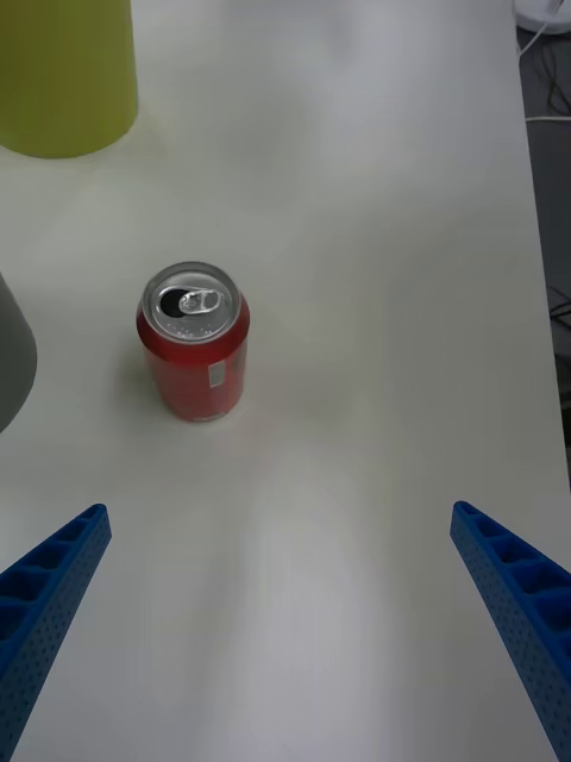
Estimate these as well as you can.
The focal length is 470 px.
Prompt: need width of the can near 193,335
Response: In reality, the can near 193,335 is 5.9 centimetres wide.

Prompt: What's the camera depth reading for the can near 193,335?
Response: In this image, the depth of the can near 193,335 is roughly 25.7 centimetres.

